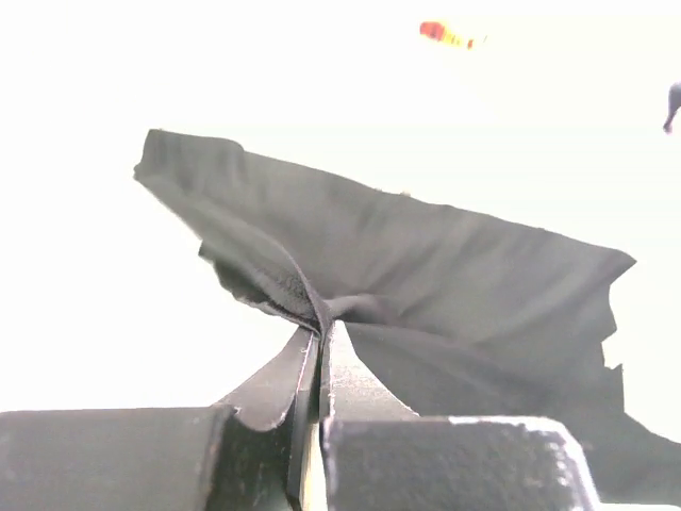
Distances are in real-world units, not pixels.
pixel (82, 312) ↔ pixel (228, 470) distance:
35.5cm
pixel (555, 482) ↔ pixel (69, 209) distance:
40.3cm
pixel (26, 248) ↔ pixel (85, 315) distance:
7.1cm
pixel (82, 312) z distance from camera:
33.0cm
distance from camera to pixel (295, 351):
10.8cm
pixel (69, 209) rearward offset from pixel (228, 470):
30.4cm
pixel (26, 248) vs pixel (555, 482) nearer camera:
pixel (555, 482)
